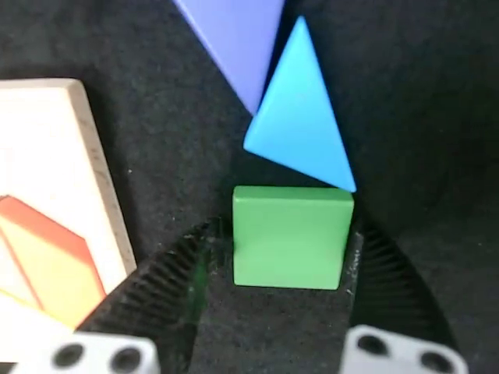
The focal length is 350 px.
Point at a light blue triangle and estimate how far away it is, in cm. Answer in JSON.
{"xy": [299, 125], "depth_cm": 9.2}
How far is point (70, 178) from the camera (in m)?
0.11
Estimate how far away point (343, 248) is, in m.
0.12
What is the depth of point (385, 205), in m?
0.11
